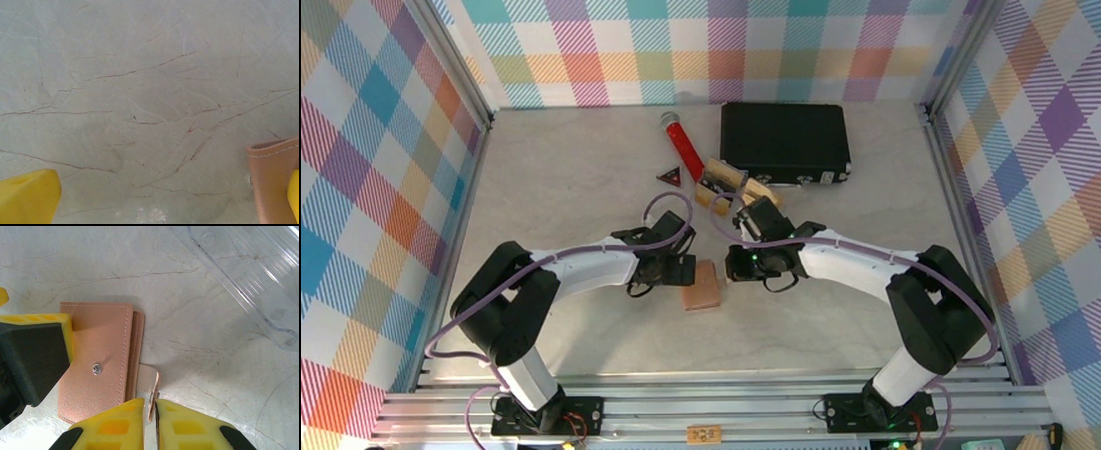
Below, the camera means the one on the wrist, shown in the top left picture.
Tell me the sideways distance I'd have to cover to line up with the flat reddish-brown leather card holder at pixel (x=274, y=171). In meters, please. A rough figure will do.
Right: 0.04 meters.

